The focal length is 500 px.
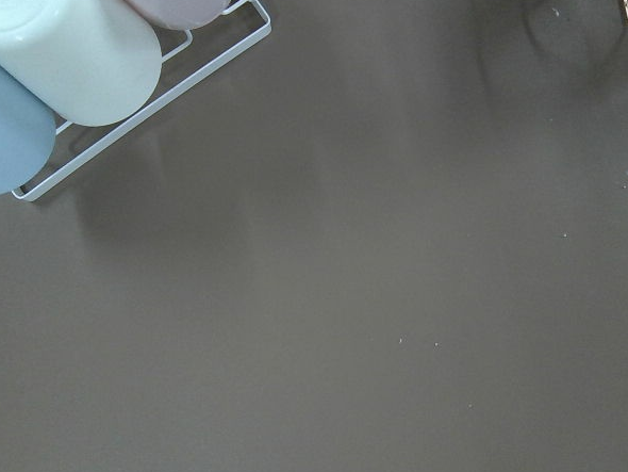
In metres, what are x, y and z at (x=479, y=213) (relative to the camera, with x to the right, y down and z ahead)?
(0.124, -0.017, 0.372)

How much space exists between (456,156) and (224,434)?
0.266 m

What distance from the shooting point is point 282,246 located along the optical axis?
1.201 ft

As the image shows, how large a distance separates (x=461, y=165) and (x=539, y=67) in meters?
0.099

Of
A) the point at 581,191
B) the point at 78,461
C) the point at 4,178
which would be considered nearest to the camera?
the point at 4,178

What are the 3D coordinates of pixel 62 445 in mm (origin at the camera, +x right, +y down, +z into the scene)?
(-179, 150, 353)

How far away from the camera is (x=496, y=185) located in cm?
37.4

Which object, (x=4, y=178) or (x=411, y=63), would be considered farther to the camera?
(x=411, y=63)

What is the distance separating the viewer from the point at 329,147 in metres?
0.372

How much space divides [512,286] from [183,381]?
0.826 feet

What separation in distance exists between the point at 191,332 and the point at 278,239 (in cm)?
9.3

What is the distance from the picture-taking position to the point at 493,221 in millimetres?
372

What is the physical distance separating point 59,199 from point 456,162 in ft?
0.971

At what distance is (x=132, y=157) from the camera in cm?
36.7

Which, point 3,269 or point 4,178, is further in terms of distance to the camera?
point 3,269

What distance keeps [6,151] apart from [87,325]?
147 mm

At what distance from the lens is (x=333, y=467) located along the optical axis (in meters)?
0.357

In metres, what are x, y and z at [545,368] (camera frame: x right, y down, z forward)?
(0.171, 0.098, 0.366)

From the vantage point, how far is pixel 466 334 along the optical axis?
0.366m

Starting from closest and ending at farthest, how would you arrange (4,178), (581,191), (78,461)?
(4,178) → (78,461) → (581,191)

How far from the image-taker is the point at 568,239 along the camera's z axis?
14.68 inches

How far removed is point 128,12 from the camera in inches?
9.90
